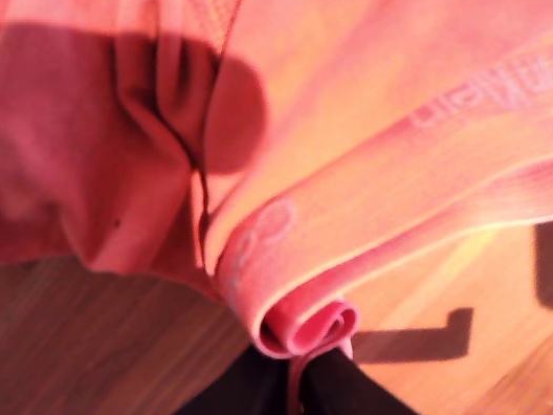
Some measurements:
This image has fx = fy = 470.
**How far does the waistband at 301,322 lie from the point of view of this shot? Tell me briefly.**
Roughly 9 cm from the viewpoint.

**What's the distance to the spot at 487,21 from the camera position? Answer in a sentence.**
It's about 11 cm away.

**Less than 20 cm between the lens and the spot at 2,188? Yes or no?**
yes

